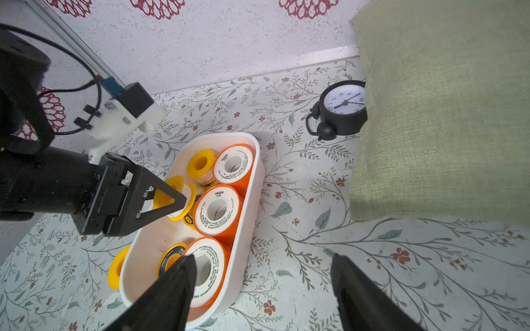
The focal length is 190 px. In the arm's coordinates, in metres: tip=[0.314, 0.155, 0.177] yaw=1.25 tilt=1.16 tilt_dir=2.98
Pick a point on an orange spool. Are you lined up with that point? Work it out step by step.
Orange spool: at (234, 161)
Spot straight below the gripper: (311, 296)
Offset right in the image ≈ -0.092 m
Offset up in the image ≈ 0.174 m
Image right, in the arm's axes = (cos(yaw), sin(yaw)) = (cos(1.25), sin(1.25)) = (0.315, 0.949)
Image up, in the arm's axes = (-sin(yaw), cos(yaw)) = (-0.949, 0.315)
Move = offset right * image right + offset up * image up = -0.092 * (0.315, 0.949) + 0.174 * (-0.949, 0.315) = (-0.194, -0.032) m
New position = tip + move = (0.314, 0.155) + (-0.194, -0.032) = (0.120, 0.123) m
Distance to move = sqrt((-0.194)^2 + (-0.032)^2) = 0.197 m
Lined up (within 0.02 m)? 0.197 >= 0.02, so no
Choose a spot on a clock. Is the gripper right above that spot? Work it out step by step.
Clock: at (339, 108)
Spot straight below the gripper: (311, 296)
Offset right in the image ≈ 0.092 m
Offset up in the image ≈ 0.243 m
Image right, in the arm's axes = (cos(yaw), sin(yaw)) = (cos(1.25), sin(1.25)) = (0.315, 0.949)
Image up, in the arm's axes = (-sin(yaw), cos(yaw)) = (-0.949, 0.315)
Move = offset right * image right + offset up * image up = 0.092 * (0.315, 0.949) + 0.243 * (-0.949, 0.315) = (-0.202, 0.164) m
New position = tip + move = (0.314, 0.155) + (-0.202, 0.164) = (0.112, 0.319) m
Distance to move = sqrt((-0.202)^2 + 0.164^2) = 0.260 m
Lined up (within 0.02 m)? 0.260 >= 0.02, so no
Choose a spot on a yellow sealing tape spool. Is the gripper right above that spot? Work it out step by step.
Yellow sealing tape spool: at (114, 270)
Spot straight below the gripper: (311, 296)
Offset right in the image ≈ -0.300 m
Offset up in the image ≈ 0.035 m
Image right, in the arm's axes = (cos(yaw), sin(yaw)) = (cos(1.25), sin(1.25)) = (0.315, 0.949)
Image up, in the arm's axes = (-sin(yaw), cos(yaw)) = (-0.949, 0.315)
Move = offset right * image right + offset up * image up = -0.300 * (0.315, 0.949) + 0.035 * (-0.949, 0.315) = (-0.128, -0.274) m
New position = tip + move = (0.314, 0.155) + (-0.128, -0.274) = (0.186, -0.119) m
Distance to move = sqrt((-0.128)^2 + (-0.274)^2) = 0.302 m
Lined up (within 0.02 m)? 0.302 >= 0.02, so no
